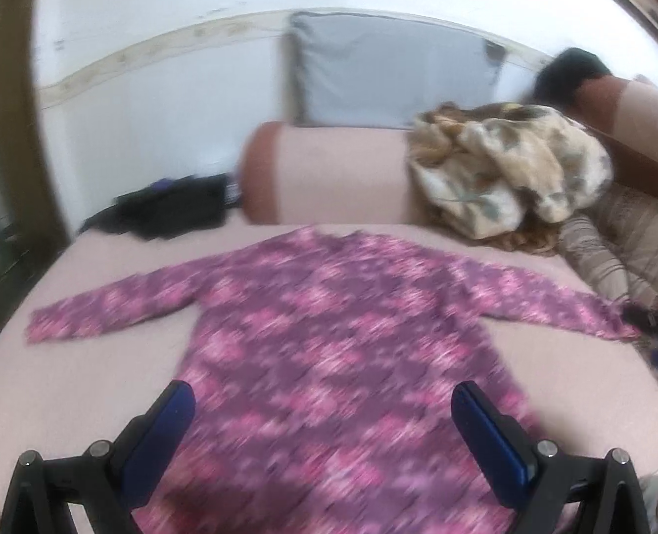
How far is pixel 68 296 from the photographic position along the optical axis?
46.2cm

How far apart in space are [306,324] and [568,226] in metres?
0.706

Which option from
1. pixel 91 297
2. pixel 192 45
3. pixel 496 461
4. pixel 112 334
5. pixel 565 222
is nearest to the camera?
pixel 496 461

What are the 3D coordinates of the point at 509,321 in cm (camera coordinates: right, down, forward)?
(28.8, 8.1, 41.9)

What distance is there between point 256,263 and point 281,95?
636 mm

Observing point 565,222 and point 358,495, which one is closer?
point 358,495

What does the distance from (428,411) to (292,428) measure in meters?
0.144

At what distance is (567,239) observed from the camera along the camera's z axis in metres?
0.590

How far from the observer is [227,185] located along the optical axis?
0.719 metres

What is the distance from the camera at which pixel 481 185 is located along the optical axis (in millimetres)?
598

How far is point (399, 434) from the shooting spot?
0.255 m

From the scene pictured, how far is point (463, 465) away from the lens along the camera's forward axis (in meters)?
0.221

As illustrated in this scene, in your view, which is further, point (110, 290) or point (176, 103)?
point (176, 103)

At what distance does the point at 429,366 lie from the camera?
13.52 inches

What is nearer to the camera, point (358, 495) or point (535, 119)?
point (358, 495)

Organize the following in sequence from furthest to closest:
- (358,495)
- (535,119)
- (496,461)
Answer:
(535,119)
(358,495)
(496,461)

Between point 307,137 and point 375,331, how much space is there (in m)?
0.555

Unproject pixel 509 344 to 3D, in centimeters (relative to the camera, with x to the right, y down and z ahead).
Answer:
(26.4, 10.8, 37.8)

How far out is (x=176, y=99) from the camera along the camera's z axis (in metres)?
0.819

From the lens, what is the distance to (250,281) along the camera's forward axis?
0.457m

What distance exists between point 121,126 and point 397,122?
951 mm

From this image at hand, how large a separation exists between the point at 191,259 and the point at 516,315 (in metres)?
0.603

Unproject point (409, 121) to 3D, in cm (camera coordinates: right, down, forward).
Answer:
(22.4, -41.2, 76.7)
